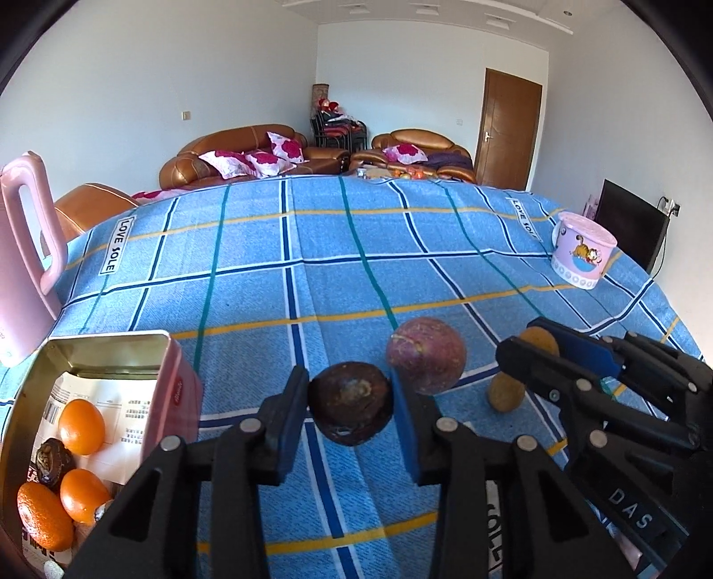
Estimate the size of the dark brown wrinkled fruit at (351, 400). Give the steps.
True span ≈ 3.6 cm
Endpoints: (317, 426), (384, 376)
Span in pixels = √((384 - 317)² + (426 - 376)²) = 84 px
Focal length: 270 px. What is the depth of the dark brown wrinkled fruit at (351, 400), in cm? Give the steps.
Distance from the camera = focal length × true span / span in pixels = 270 × 3.6 / 84 = 11.6 cm
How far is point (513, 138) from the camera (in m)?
2.873
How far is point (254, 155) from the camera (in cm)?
211.4
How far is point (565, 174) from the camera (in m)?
2.302
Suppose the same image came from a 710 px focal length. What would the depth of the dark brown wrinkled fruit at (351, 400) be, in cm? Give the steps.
Distance from the camera = focal length × true span / span in pixels = 710 × 3.6 / 84 = 30.4 cm
